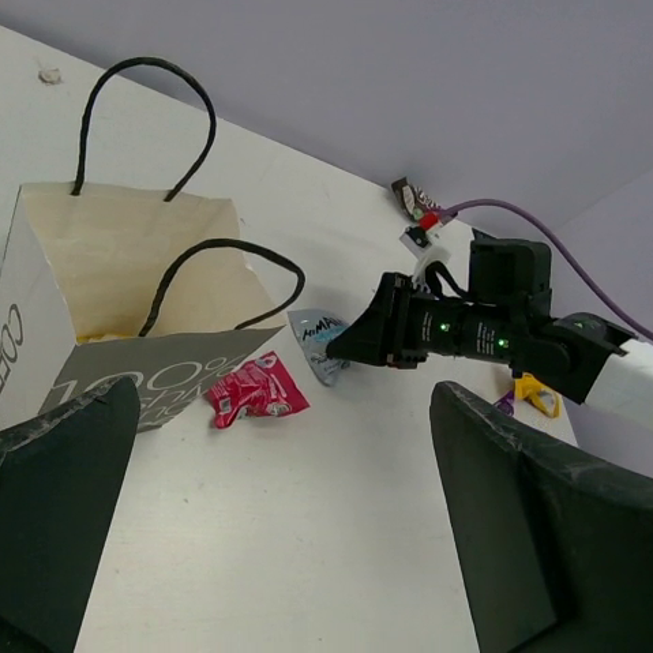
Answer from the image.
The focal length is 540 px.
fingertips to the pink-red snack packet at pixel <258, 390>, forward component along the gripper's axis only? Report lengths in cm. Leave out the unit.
21.0

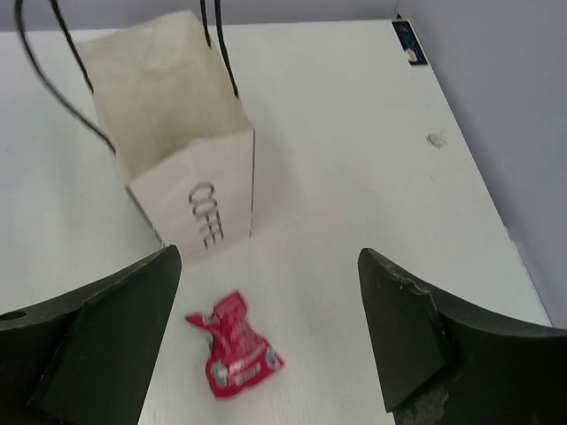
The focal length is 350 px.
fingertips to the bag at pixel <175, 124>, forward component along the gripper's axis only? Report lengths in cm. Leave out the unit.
24.5

